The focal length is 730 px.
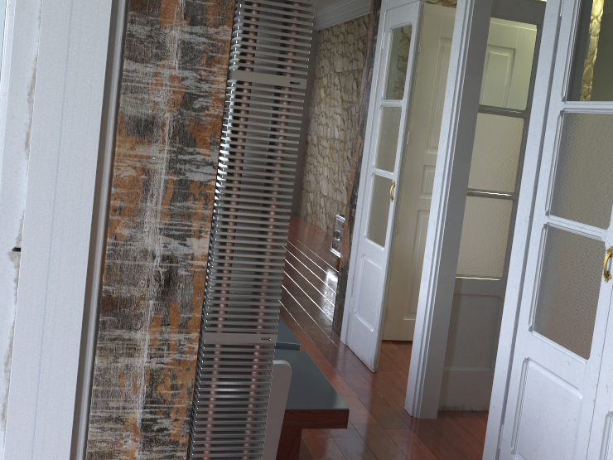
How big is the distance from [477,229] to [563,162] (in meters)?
1.14

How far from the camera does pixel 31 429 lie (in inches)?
44.3

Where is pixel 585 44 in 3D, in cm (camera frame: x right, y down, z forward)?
(101, -67, 261)

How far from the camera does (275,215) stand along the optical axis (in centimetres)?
113

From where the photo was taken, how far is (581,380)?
8.23ft

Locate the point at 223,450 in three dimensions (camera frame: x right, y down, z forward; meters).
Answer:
(-0.13, 0.34, 1.17)

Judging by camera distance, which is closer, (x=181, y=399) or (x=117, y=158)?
(x=117, y=158)

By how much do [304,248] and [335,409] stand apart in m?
6.29

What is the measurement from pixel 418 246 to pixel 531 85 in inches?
62.0

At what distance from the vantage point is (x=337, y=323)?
513 cm

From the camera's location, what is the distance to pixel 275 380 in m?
1.59

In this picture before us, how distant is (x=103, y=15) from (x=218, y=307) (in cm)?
46

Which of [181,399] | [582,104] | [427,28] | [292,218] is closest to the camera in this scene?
[181,399]

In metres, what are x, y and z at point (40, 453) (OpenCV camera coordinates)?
(-0.40, 0.33, 1.14)

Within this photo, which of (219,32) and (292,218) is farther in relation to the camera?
(292,218)

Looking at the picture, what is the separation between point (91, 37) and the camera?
1.05 meters

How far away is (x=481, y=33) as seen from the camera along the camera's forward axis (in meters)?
3.51

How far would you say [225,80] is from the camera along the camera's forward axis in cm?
110

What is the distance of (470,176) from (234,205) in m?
2.82

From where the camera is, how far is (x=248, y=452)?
1.18 m

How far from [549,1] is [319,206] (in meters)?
7.40

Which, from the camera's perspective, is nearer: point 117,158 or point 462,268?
point 117,158

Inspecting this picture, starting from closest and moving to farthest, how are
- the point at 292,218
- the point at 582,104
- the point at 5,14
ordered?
the point at 5,14, the point at 582,104, the point at 292,218
